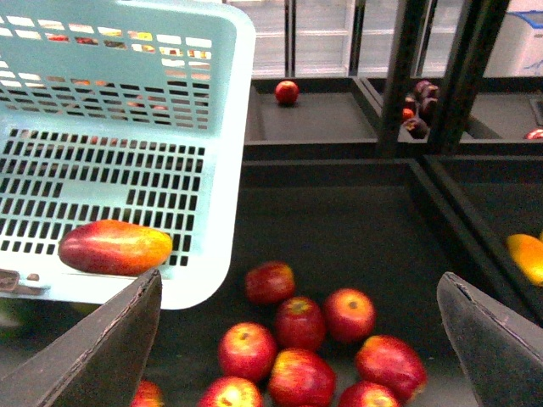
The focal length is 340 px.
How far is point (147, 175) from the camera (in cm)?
46.0
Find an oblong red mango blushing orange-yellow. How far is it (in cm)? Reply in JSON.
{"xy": [114, 246], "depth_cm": 37.0}
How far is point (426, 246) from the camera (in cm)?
69.2
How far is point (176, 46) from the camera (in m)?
0.350
